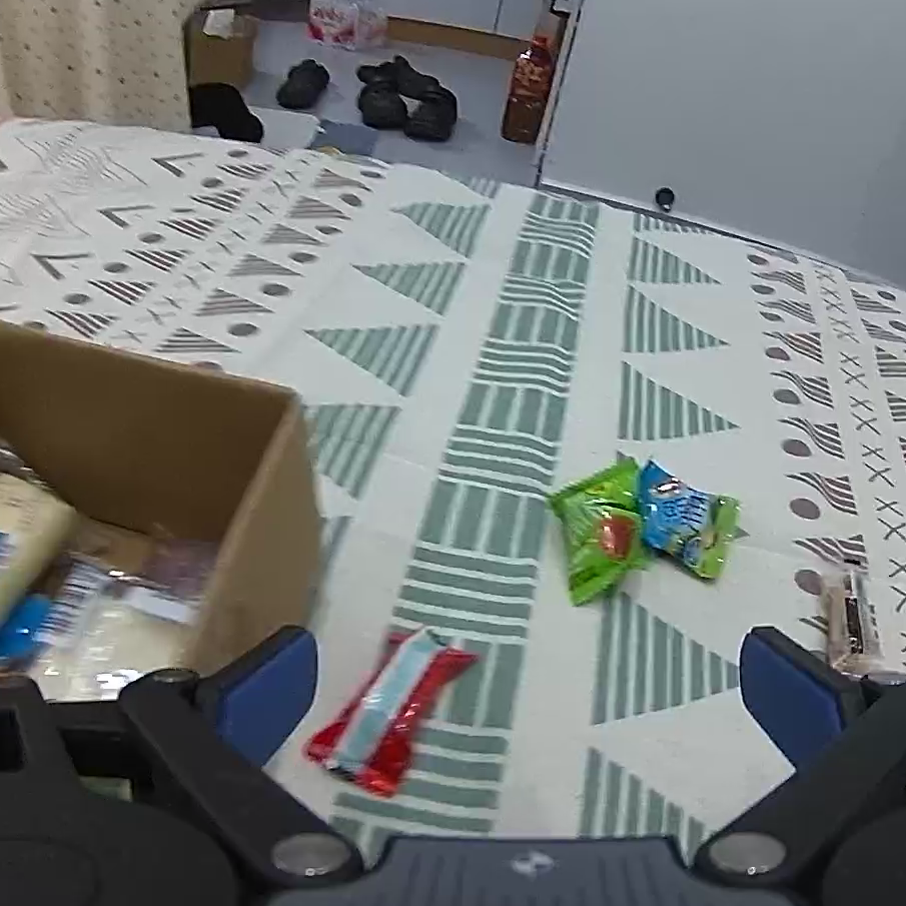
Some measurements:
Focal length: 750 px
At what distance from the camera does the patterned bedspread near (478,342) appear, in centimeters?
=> 42.5 cm.
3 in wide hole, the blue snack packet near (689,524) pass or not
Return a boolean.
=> True
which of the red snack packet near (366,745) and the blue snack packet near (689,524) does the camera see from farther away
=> The blue snack packet.
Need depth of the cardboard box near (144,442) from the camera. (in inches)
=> 9.2 in.
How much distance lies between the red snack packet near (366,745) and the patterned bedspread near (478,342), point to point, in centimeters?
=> 25.4 cm.
